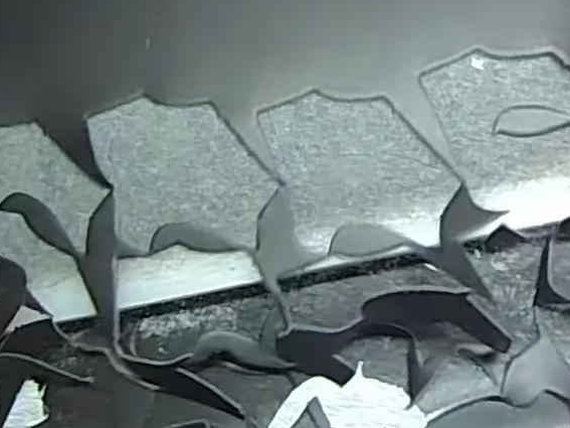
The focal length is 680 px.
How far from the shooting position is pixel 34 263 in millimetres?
450

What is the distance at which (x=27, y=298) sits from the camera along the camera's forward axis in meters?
0.45

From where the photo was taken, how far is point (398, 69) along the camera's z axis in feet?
1.49

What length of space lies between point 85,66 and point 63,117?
0.04 m

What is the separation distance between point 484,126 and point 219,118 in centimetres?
17.4

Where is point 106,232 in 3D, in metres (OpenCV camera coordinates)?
(-0.119, 0.012, 0.454)

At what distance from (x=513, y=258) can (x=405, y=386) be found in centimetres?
11.4

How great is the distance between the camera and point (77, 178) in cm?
46.1

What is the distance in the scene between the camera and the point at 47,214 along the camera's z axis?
0.46m

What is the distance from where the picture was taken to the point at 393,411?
1.463ft

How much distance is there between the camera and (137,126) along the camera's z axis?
18.24 inches

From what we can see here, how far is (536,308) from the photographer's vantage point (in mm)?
462

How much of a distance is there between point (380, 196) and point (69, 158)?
0.690 ft

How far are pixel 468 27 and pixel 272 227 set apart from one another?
18.4 centimetres

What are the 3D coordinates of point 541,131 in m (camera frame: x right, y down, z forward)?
(0.166, -0.053, 0.445)

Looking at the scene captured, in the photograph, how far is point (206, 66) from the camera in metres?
0.47

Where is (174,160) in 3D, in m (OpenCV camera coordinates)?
(-0.074, -0.036, 0.459)

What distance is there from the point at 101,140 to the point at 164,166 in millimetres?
46
